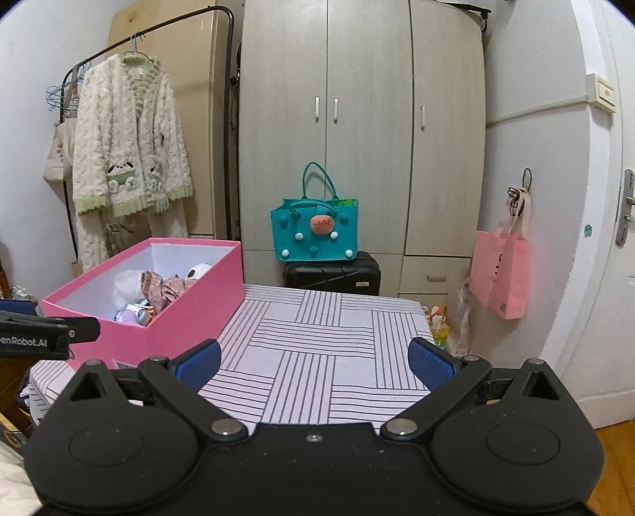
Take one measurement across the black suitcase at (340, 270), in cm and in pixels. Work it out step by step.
Physical span ≈ 33.9 cm
Endpoints: (285, 266), (380, 274)
Span in the image = √((380 - 285)² + (274 - 266)²) = 95 px
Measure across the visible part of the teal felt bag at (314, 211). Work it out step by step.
Physical span ≈ 29.0 cm
Endpoints: (271, 211), (357, 211)
Span in the image = 357 - 271 = 86 px
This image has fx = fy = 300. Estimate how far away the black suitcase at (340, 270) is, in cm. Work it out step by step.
Depth = focal length · physical span / span in the image = 300 · 33.9 / 95 = 107.1 cm
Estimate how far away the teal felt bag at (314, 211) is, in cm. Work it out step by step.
Depth = focal length · physical span / span in the image = 300 · 29.0 / 86 = 101.2 cm
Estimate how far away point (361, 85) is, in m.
0.964
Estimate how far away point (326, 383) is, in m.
0.339
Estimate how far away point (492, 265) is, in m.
0.902
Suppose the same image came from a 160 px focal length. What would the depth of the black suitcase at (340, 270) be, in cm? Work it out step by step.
Depth = focal length · physical span / span in the image = 160 · 33.9 / 95 = 57.1 cm
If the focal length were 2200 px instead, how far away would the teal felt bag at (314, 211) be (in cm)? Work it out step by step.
Depth = focal length · physical span / span in the image = 2200 · 29.0 / 86 = 741.9 cm
